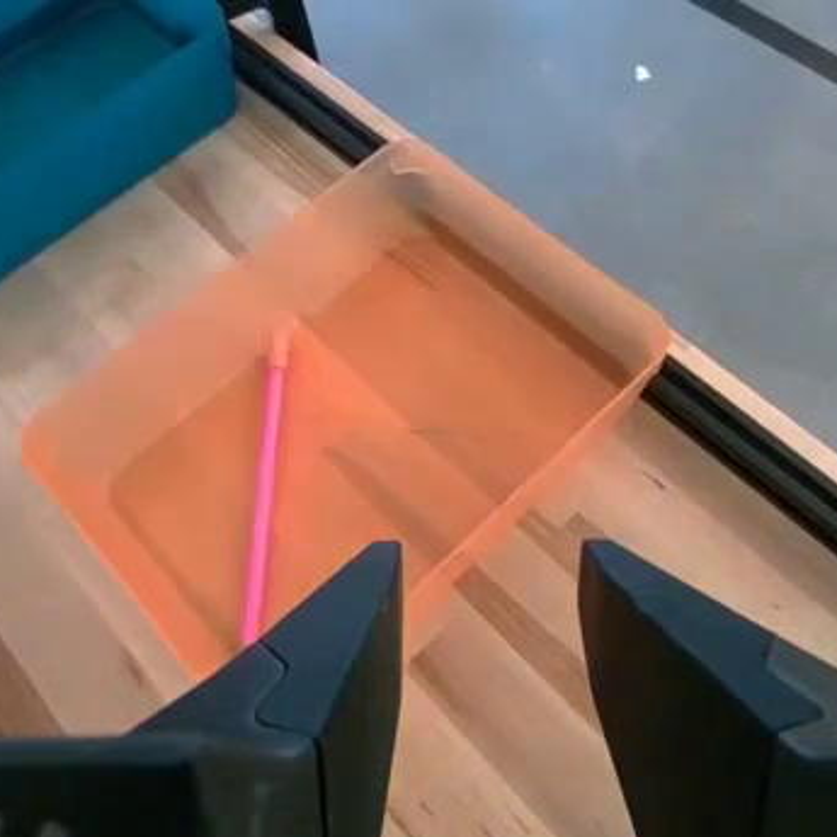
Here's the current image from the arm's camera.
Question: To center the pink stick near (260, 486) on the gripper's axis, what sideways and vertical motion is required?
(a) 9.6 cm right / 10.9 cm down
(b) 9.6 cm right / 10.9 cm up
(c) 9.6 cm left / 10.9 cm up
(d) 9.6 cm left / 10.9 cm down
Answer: d

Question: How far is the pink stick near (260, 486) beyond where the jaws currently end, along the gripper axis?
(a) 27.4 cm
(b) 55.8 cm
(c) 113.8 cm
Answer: a

